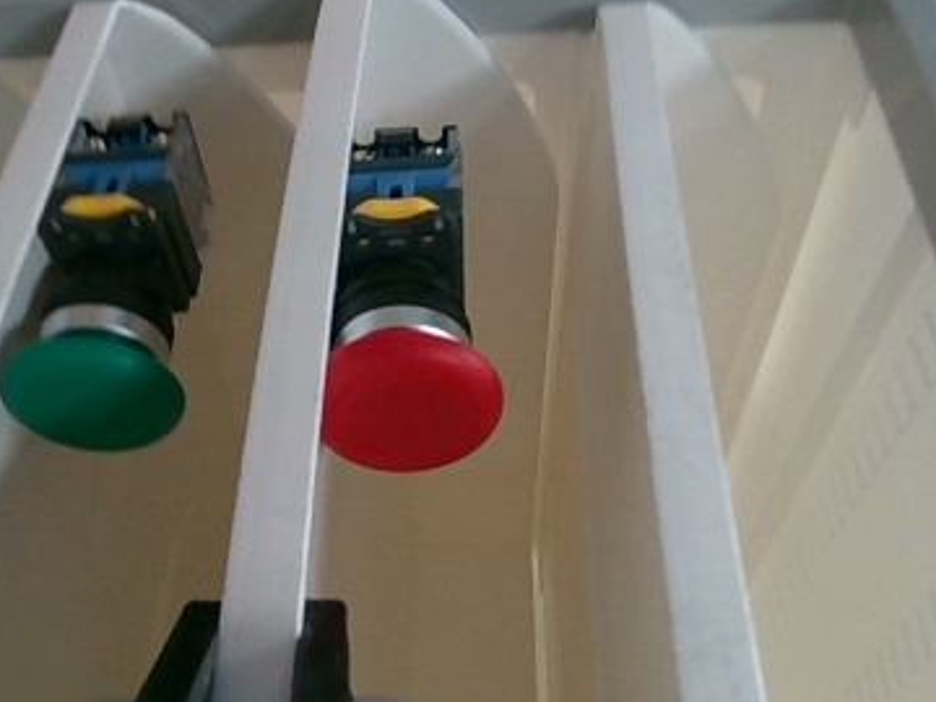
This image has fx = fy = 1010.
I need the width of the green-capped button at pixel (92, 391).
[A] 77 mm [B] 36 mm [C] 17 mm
B
